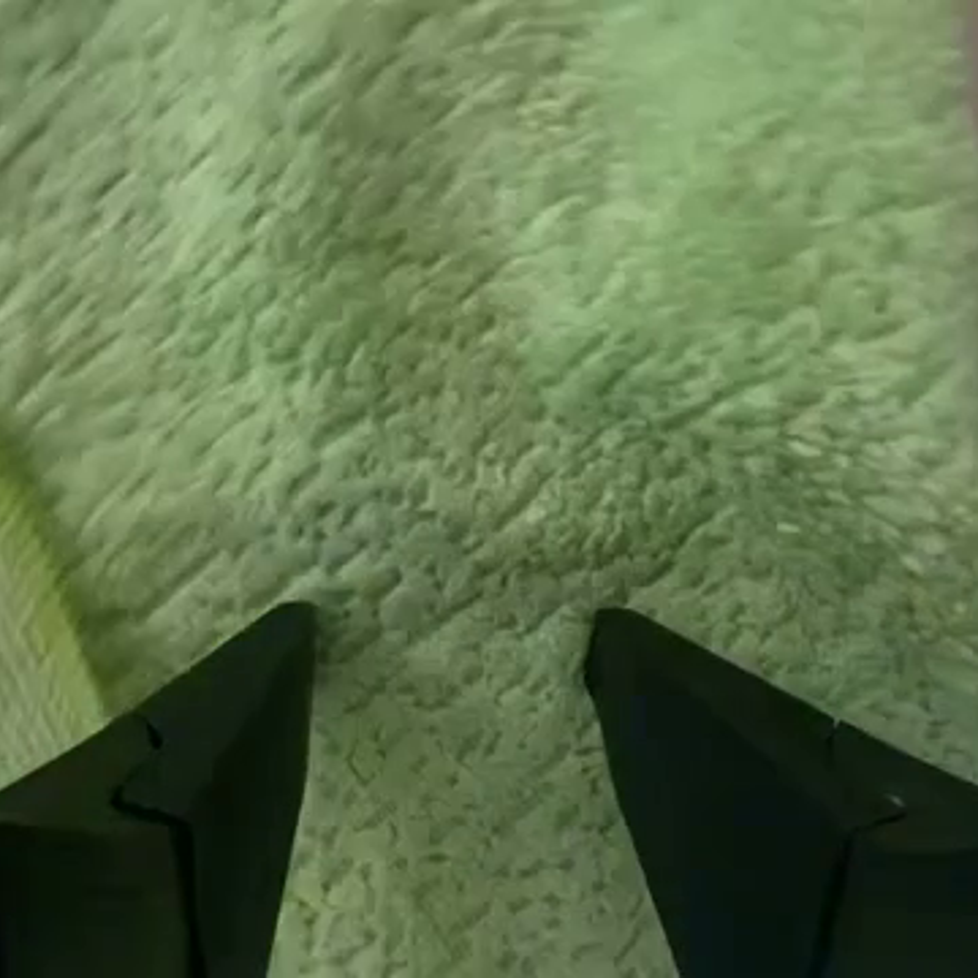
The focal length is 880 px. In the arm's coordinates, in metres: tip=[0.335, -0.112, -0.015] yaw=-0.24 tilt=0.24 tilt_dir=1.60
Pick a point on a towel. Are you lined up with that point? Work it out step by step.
Towel: pixel (441, 588)
Going straight down, the gripper lands at: (473, 641)
Offset right in the picture ≈ -0.005 m
Offset up in the picture ≈ 0.007 m
Picture right, in the arm's axes = (cos(yaw), sin(yaw)) = (cos(-0.24), sin(-0.24)) = (0.971, -0.238)
Picture up, in the arm's axes = (-sin(yaw), cos(yaw)) = (0.238, 0.971)
Move = offset right · picture right + offset up · picture up = -0.005 · (0.971, -0.238) + 0.007 · (0.238, 0.971) = (-0.003, 0.008) m
Target = tip + move = (0.335, -0.112) + (-0.003, 0.008) = (0.332, -0.104) m
Distance to move = √((-0.003)² + 0.008²) = 0.009 m
Lined up (within 0.02 m)? 0.009 < 0.02, so yes
